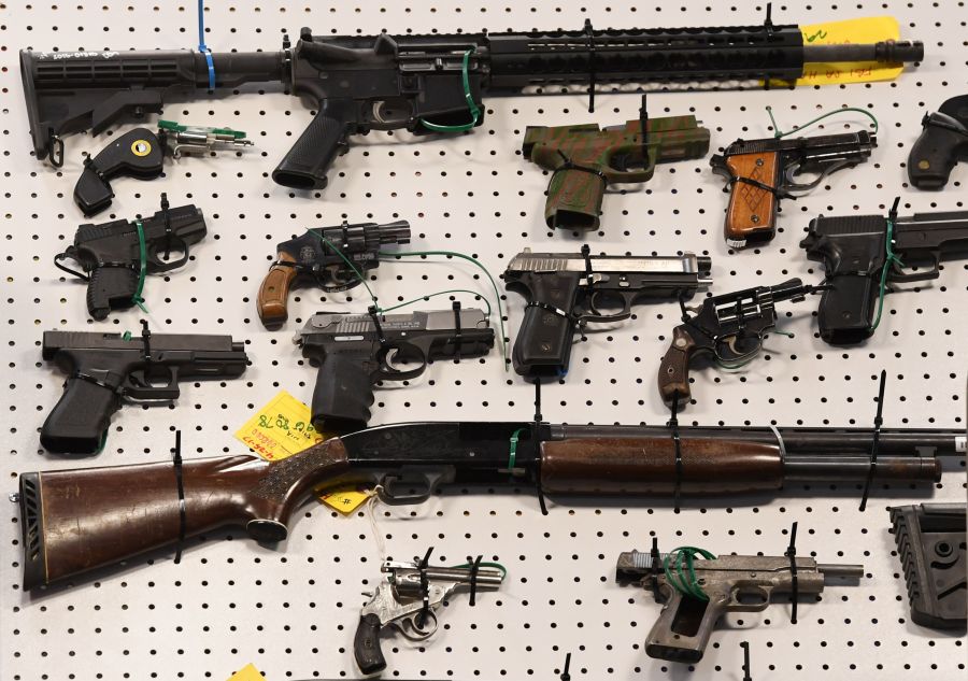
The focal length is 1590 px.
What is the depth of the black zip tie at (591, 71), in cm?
546.9
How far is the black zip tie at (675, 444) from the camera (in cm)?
484.0
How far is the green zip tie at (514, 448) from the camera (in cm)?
480.1
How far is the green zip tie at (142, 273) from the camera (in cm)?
514.1
